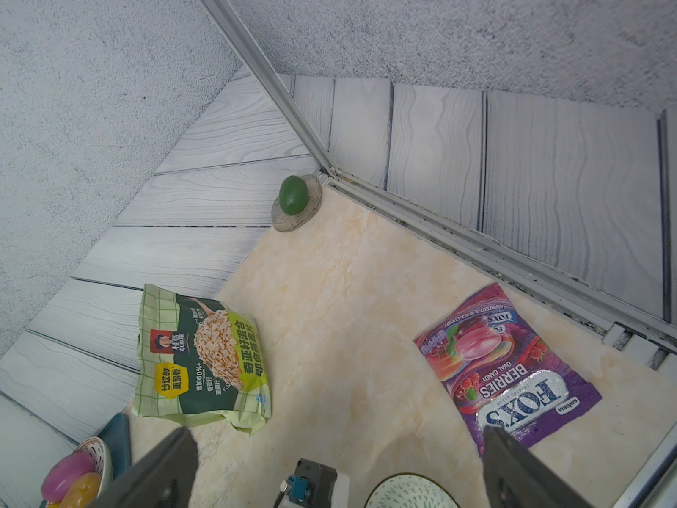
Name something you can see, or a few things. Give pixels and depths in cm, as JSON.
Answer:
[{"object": "green pouch", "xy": [201, 356], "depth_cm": 41.3}]

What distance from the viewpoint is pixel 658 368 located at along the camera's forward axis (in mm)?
265

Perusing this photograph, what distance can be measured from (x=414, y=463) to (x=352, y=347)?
0.523 ft

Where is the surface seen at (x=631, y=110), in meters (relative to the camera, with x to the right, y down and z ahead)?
(0.238, -0.109, 0.232)

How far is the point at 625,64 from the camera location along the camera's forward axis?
0.22 metres

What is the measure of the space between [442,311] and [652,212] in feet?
0.73

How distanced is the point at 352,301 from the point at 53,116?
1.858 ft

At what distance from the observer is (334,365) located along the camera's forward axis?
1.424 ft

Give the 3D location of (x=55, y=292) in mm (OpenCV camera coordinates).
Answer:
(-564, 73, 575)

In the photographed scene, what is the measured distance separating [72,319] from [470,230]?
76.9 cm

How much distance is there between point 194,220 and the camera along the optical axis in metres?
0.63

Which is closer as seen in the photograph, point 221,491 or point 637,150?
point 637,150

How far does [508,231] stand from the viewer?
387 millimetres

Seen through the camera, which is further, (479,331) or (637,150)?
(479,331)

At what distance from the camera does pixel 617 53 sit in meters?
0.22

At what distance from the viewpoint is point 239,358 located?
17.60 inches

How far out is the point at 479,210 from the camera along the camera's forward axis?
41.1cm

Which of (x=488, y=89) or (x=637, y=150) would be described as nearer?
(x=637, y=150)
